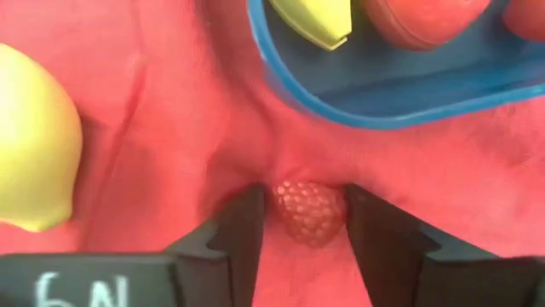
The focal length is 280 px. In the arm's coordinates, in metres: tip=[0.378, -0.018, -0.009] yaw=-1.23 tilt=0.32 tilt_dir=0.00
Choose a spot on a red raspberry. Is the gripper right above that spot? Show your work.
Red raspberry: pixel (308, 210)
Going straight down, the gripper lands at: (297, 199)
Gap right in the picture ≈ 0.002 m
Gap up in the picture ≈ -0.003 m
Picture right, in the arm's axes = (cos(yaw), sin(yaw)) = (cos(-1.23), sin(-1.23)) = (0.334, -0.942)
Picture up, in the arm's axes = (-sin(yaw), cos(yaw)) = (0.942, 0.334)
Move = gap right * picture right + gap up * picture up = 0.002 * (0.334, -0.942) + (-0.003) * (0.942, 0.334) = (-0.002, -0.003) m
Target = tip + move = (0.378, -0.018) + (-0.002, -0.003) = (0.376, -0.021) m
Length of the move = sqrt((-0.002)^2 + (-0.003)^2) = 0.004 m
Lined up (within 0.02 m)? 0.004 < 0.02, so yes
